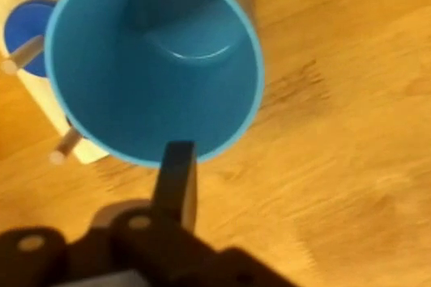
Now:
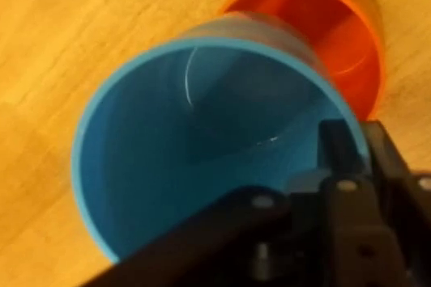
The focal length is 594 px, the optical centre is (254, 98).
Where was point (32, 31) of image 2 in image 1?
out of view
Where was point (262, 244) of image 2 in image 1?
on the gripper
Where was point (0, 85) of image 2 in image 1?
out of view
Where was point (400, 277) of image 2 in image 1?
on the gripper
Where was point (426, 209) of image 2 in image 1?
on the gripper
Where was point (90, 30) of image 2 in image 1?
out of view
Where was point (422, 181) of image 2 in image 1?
on the gripper
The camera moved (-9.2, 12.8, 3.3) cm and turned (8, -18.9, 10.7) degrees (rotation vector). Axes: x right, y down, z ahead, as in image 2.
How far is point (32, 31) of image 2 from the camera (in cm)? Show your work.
In image 1: out of view, so can't triangulate
Depth by eye: about 38.3 cm
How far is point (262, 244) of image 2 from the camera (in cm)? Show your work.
In image 1: it moves with the camera, so can't triangulate
Depth by eye: about 11.4 cm
